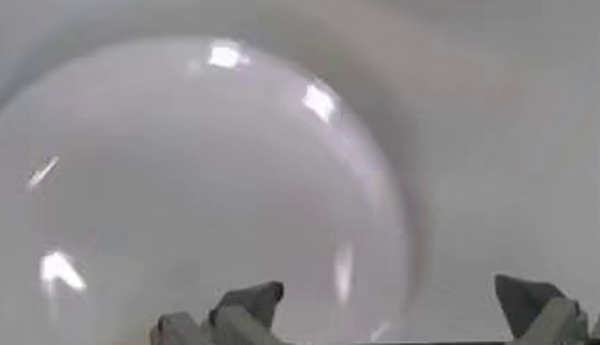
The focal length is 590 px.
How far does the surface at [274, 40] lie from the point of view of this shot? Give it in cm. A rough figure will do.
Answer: 45 centimeters
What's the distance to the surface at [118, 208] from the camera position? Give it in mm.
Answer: 428 millimeters
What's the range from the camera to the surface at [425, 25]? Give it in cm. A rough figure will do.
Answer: 46 centimeters
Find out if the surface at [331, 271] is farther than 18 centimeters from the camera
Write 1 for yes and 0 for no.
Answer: 1
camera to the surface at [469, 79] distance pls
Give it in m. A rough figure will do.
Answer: 0.46 meters
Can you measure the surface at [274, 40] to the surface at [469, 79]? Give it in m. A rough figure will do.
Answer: 0.16 meters
